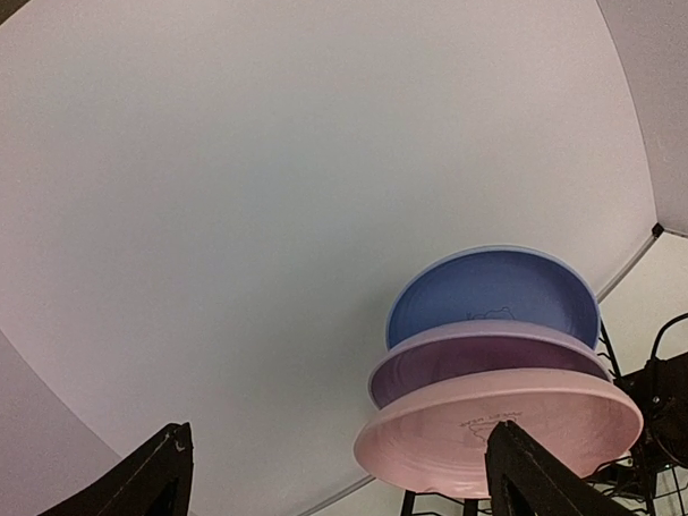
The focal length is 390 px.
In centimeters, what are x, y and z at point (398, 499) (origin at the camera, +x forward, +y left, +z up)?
(53.8, -8.9, -39.2)

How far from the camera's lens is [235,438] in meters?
0.542

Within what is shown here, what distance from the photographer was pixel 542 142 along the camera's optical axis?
1.810 feet

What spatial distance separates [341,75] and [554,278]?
13.65 inches

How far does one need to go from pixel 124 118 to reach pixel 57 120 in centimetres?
9.4

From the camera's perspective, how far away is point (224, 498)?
57.3cm

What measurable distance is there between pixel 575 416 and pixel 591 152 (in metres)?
0.564

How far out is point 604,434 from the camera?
0.208 meters

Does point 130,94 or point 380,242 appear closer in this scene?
point 130,94

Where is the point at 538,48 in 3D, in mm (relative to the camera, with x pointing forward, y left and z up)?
(508, -319, 339)

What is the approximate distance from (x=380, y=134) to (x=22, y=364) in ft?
2.004

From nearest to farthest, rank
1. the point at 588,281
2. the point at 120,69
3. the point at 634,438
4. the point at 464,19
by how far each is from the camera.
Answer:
the point at 634,438 → the point at 120,69 → the point at 464,19 → the point at 588,281

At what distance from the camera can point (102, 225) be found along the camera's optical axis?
417mm

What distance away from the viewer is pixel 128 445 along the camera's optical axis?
50.1cm

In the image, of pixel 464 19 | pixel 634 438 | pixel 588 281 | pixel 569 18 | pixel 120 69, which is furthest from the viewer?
pixel 588 281

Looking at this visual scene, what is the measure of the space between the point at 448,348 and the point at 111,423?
20.69 inches

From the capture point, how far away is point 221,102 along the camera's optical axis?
0.421 m

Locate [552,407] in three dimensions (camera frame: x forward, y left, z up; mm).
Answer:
(208, -132, -95)

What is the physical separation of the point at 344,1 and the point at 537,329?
1.467 feet

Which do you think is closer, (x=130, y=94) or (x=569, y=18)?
(x=130, y=94)

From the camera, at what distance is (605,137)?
1.933ft

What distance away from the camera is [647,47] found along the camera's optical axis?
1.586ft

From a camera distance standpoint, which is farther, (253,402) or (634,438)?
(253,402)
